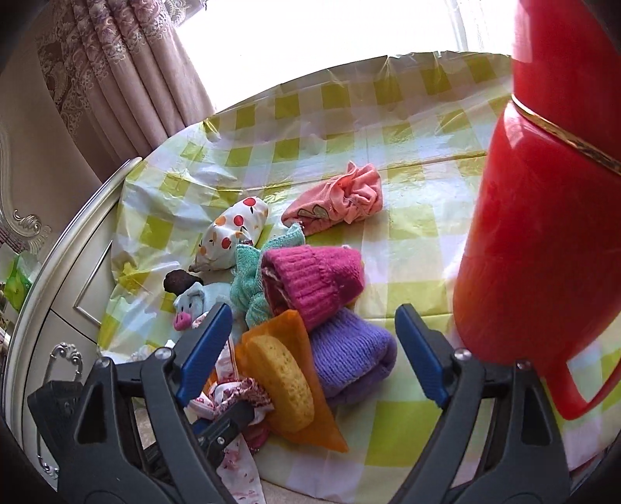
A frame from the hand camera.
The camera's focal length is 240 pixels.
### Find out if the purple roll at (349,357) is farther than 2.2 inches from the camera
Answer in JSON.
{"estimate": true}

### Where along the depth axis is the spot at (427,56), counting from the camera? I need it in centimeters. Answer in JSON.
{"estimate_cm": 32.4}

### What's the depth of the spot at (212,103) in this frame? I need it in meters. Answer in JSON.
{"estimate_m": 0.528}

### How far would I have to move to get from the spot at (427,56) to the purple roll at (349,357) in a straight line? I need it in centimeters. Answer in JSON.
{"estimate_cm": 51.6}

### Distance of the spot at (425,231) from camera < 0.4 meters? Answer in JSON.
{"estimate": true}

